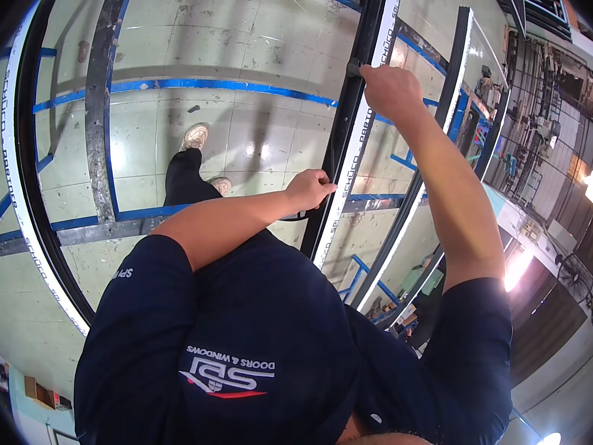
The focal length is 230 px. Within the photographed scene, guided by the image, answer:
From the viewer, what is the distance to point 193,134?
3.347 ft

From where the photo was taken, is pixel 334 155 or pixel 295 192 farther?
pixel 334 155

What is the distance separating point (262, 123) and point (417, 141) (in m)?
1.116

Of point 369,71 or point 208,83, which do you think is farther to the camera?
point 208,83

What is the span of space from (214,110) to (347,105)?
33.85 inches

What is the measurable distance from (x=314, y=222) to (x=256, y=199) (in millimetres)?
279

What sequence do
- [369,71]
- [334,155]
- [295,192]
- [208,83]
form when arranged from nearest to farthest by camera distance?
1. [369,71]
2. [295,192]
3. [334,155]
4. [208,83]

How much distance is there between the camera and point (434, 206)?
0.903 ft

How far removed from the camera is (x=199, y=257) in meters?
0.278

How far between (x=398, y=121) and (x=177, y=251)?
348 millimetres

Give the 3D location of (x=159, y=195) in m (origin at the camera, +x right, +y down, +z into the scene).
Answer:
(-0.792, -0.158, 1.140)

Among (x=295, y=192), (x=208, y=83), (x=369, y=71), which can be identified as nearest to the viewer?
(x=369, y=71)

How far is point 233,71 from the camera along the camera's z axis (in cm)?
95.2

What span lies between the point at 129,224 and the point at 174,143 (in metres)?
0.826

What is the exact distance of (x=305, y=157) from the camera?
149.8 centimetres

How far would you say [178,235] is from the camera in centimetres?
25.1

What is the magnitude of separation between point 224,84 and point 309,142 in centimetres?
73.9

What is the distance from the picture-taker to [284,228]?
1781 mm

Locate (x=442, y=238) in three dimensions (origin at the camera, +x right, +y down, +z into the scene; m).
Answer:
(0.199, 0.021, 0.264)

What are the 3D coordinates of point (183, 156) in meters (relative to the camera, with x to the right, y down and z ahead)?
(-0.514, -0.301, 0.918)

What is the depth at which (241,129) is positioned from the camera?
3.896 ft

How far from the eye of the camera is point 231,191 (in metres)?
1.355
